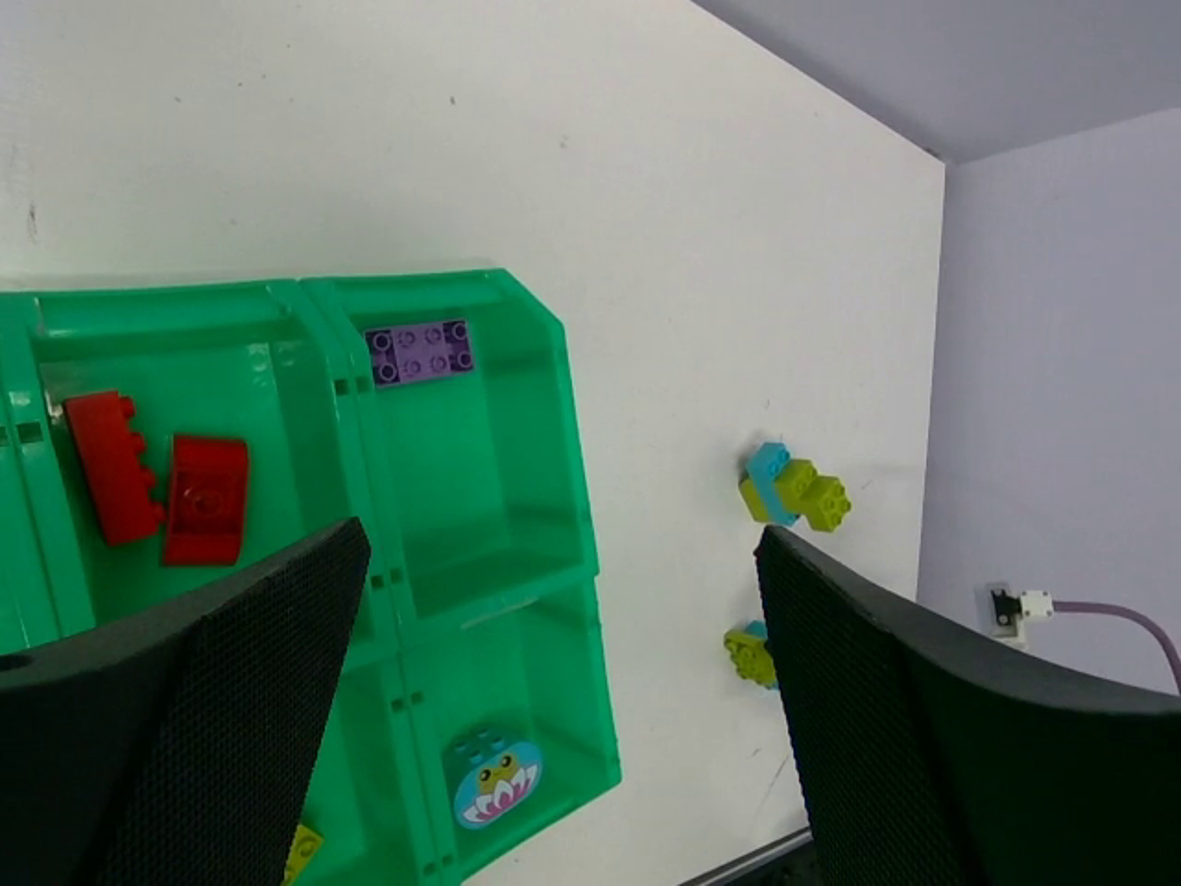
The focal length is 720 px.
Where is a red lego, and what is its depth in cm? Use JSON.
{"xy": [207, 490], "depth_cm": 33.1}
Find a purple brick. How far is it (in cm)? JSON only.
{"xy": [419, 351], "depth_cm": 40.1}
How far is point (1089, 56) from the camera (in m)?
0.605
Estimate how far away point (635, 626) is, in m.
0.542
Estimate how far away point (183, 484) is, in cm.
32.7
